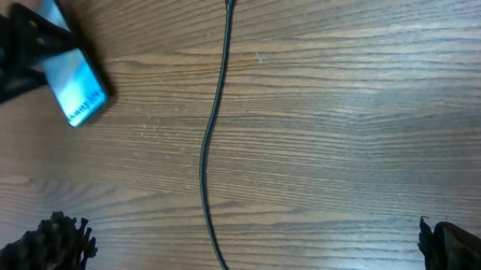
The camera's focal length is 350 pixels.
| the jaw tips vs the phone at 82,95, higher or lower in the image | Lower. |
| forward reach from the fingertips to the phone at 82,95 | 0.313 m. |
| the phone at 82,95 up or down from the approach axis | Down. |
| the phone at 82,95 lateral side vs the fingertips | Left. |
